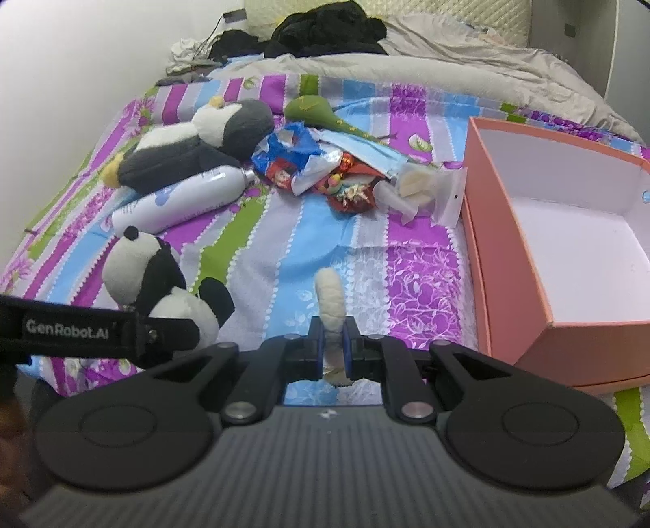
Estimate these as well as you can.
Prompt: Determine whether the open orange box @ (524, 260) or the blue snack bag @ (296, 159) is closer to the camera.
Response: open orange box

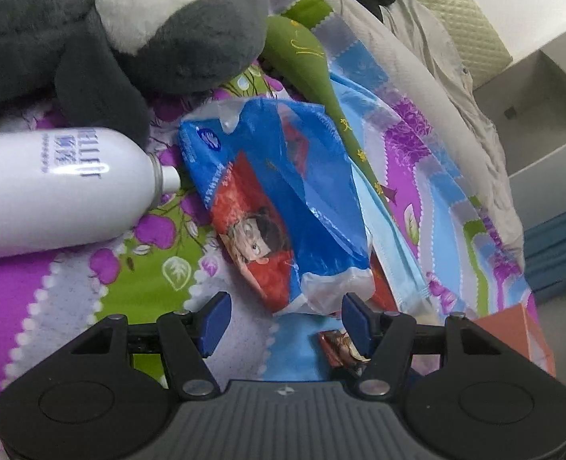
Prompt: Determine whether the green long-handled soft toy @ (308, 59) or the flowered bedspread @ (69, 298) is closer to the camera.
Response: flowered bedspread

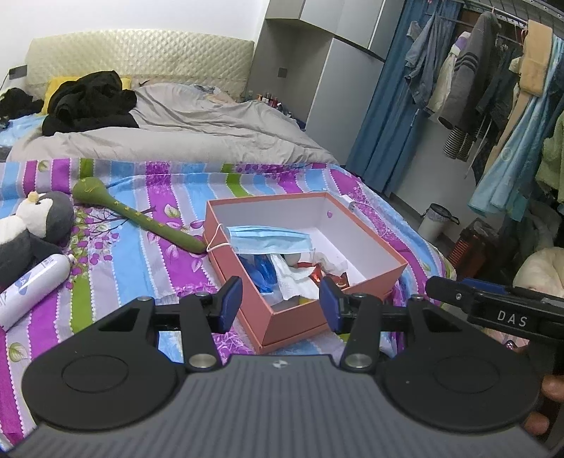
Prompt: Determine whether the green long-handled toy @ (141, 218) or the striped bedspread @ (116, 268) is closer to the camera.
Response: striped bedspread

